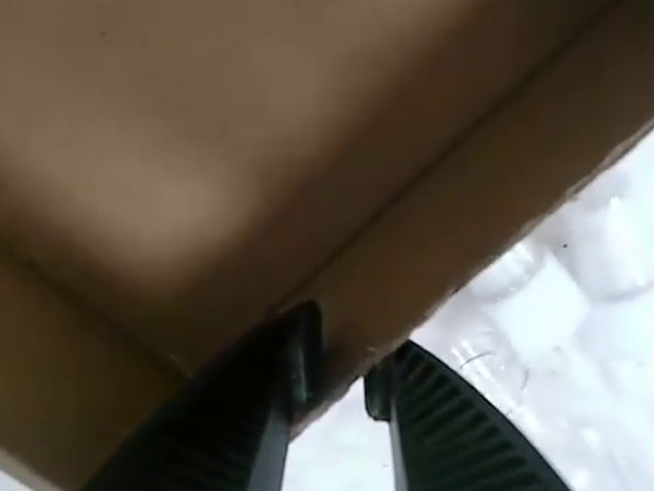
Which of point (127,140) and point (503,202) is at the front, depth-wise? point (503,202)
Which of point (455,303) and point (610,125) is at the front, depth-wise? point (610,125)
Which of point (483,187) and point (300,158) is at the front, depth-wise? point (483,187)
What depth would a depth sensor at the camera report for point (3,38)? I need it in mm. 142
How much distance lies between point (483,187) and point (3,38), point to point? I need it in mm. 108
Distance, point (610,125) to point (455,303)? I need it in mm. 64
